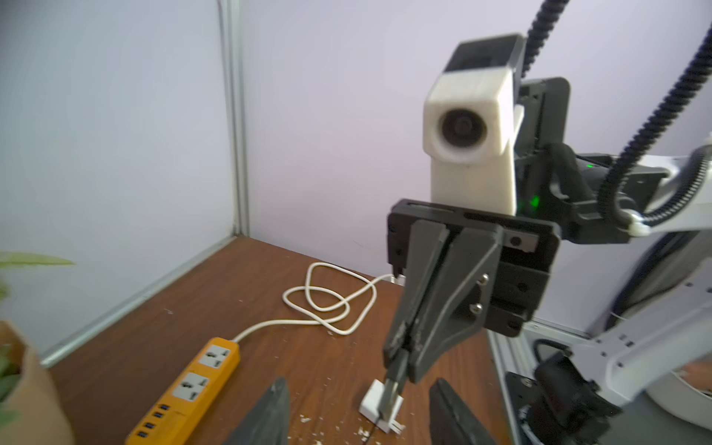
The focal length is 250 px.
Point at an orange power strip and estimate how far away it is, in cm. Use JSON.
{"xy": [167, 427], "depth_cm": 31.0}
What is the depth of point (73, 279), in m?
0.39
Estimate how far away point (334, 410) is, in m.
0.39
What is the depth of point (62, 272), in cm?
37.8
